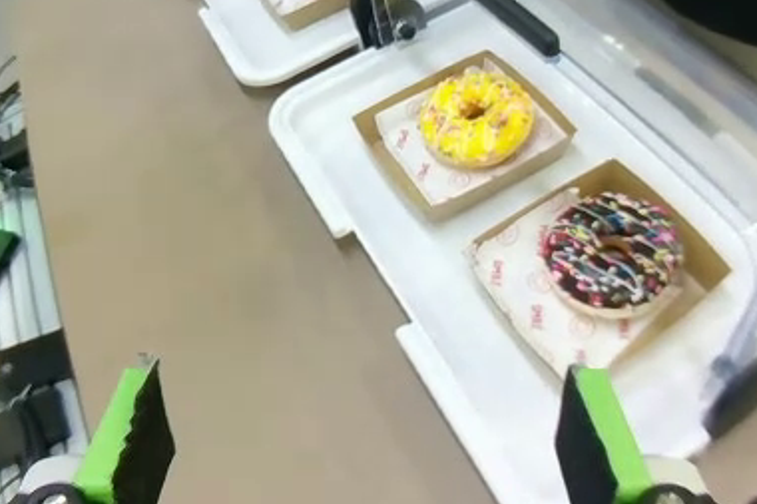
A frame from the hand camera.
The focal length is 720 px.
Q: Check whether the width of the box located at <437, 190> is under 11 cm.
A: No
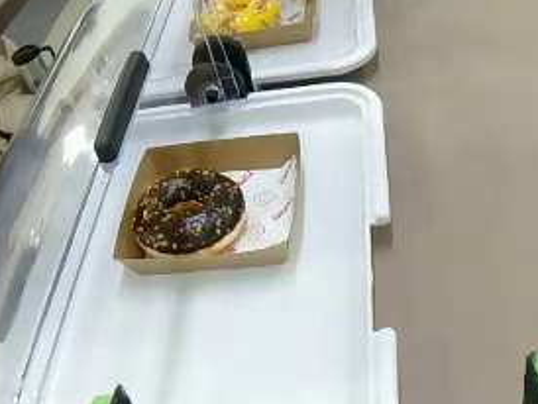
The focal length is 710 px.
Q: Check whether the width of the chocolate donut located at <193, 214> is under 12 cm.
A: Yes
